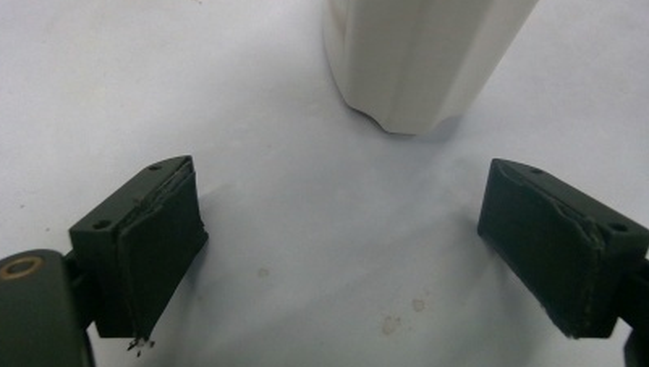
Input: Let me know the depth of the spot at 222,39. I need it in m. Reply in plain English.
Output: The range from the camera to the spot at 222,39 is 0.133 m.
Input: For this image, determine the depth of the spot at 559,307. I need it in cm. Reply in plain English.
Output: The z-distance from the camera to the spot at 559,307 is 6.8 cm.
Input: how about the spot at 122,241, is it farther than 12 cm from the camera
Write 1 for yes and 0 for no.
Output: 0
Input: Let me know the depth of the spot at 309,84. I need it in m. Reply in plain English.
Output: The distance between the lens and the spot at 309,84 is 0.125 m.
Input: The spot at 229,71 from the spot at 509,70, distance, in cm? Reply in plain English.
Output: Straight-line distance, the spot at 229,71 to the spot at 509,70: 10.3 cm.
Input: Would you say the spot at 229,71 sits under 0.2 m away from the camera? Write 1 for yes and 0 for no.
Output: 1
